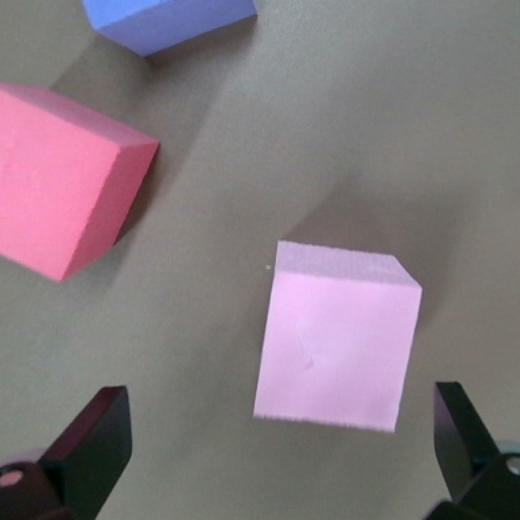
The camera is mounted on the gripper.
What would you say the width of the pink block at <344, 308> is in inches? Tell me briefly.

I'd estimate 2.3 inches.

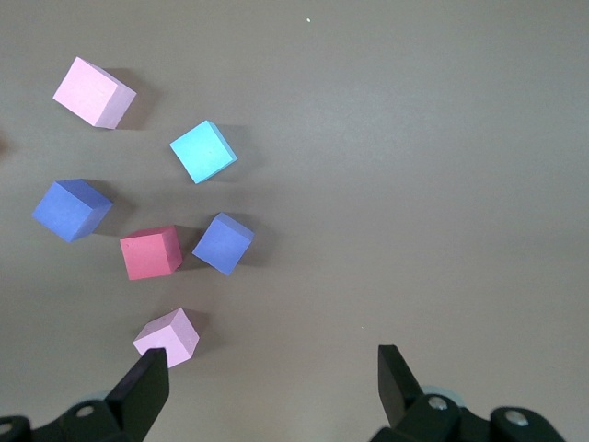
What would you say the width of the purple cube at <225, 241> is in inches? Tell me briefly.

I'd estimate 2.3 inches.

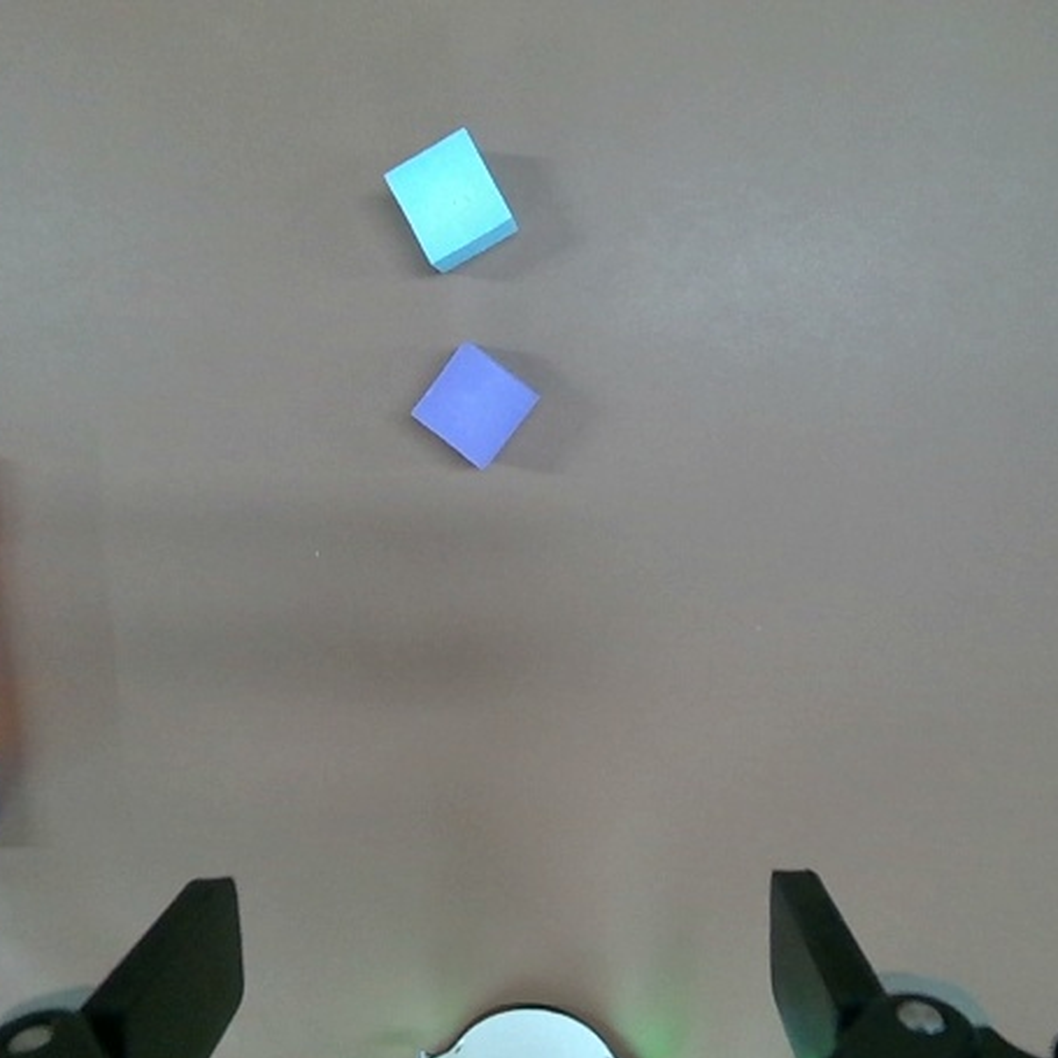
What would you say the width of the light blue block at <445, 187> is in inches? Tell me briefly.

I'd estimate 2.2 inches.

